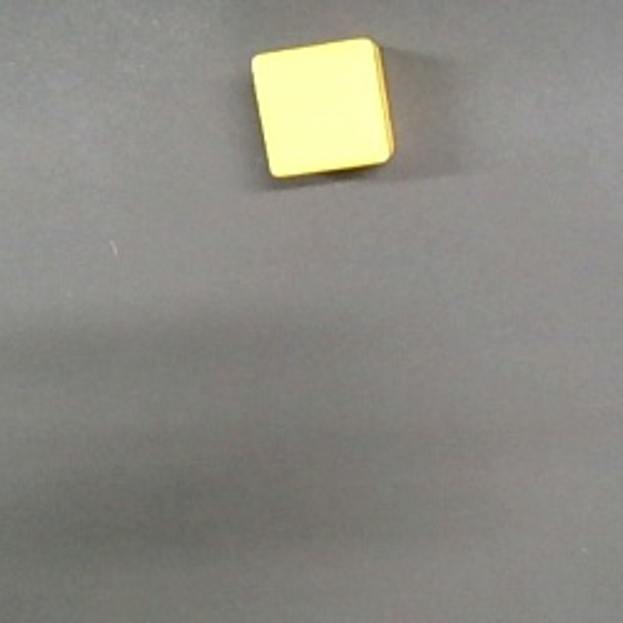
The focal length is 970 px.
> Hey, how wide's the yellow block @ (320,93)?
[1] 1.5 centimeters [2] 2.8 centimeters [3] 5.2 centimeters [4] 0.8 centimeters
[3]
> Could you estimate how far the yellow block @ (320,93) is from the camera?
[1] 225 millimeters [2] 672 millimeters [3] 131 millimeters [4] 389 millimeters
[4]
